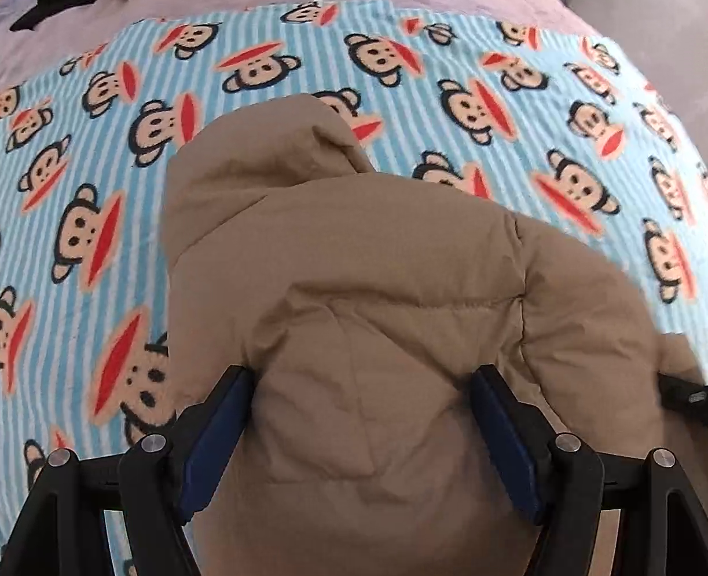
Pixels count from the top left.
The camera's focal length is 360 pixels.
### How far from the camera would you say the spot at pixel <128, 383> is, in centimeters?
18.3cm

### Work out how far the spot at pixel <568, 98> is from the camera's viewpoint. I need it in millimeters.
304mm

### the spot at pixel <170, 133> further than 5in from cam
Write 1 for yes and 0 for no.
1

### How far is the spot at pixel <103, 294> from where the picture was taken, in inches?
8.0in

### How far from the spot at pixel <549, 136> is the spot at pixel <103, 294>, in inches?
16.0in

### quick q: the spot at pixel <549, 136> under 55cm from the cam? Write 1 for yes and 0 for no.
1

